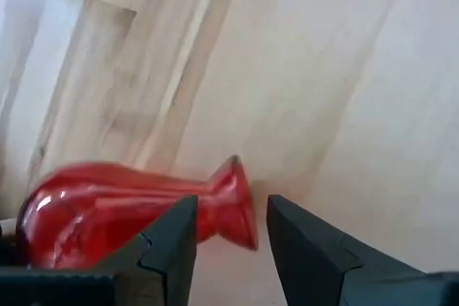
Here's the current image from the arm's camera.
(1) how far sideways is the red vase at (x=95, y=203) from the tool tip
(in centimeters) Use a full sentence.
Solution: The lateral move that lines the hand up with the red vase at (x=95, y=203) is 6.2 centimeters left.
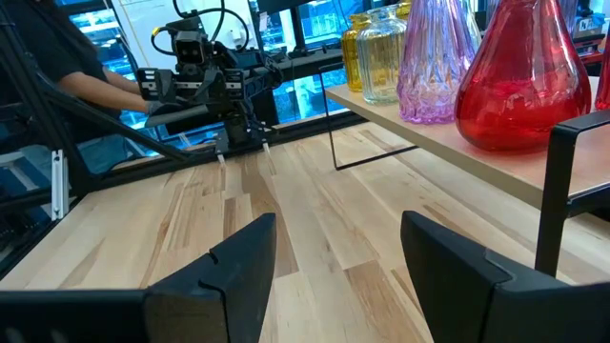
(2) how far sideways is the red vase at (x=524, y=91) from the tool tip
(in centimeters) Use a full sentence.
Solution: The lateral move that lines the hand up with the red vase at (x=524, y=91) is 10.6 centimeters right.
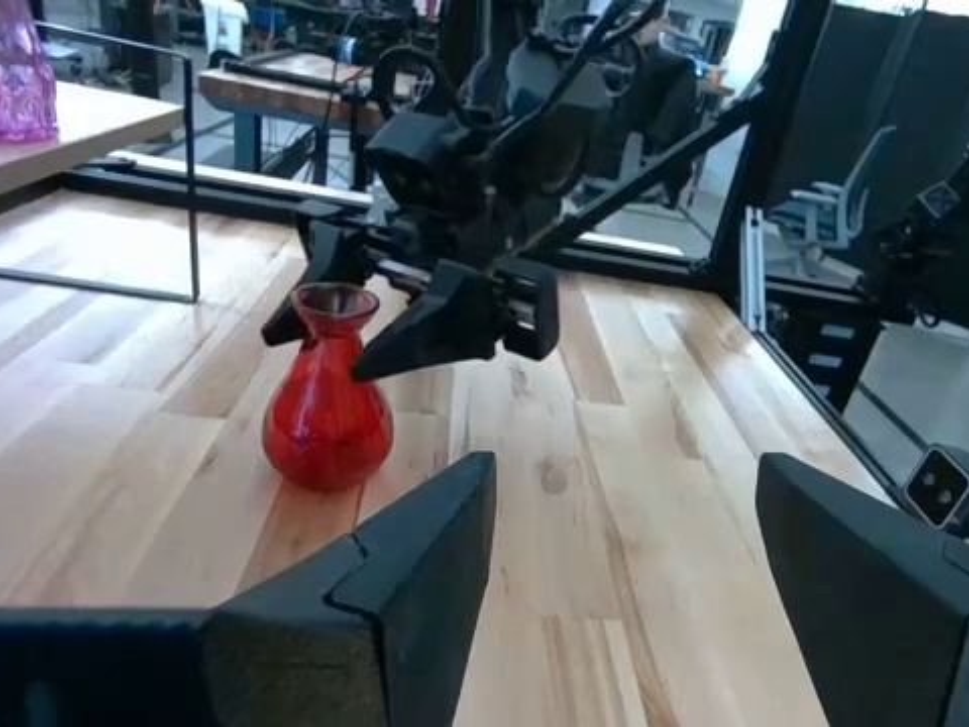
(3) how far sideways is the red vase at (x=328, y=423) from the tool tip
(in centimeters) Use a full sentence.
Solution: The lateral move that lines the hand up with the red vase at (x=328, y=423) is 13.9 centimeters left.
